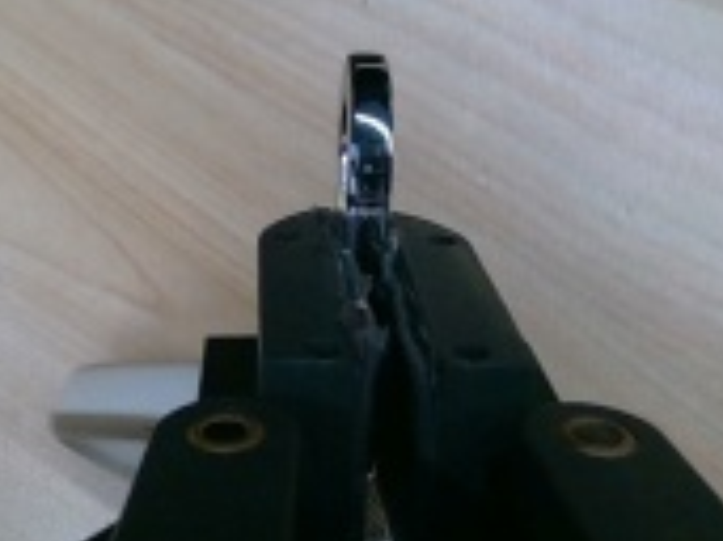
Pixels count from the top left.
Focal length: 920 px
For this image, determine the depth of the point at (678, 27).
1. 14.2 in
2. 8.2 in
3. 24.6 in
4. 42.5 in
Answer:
2.
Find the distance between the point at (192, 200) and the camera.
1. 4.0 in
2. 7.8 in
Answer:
2.
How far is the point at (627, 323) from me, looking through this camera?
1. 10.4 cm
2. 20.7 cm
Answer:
2.
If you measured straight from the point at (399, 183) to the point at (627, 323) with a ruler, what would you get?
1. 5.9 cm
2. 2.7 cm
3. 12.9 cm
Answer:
1.
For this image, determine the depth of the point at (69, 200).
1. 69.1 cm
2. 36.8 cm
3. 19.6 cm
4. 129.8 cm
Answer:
3.
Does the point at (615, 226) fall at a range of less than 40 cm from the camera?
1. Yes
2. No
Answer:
1.
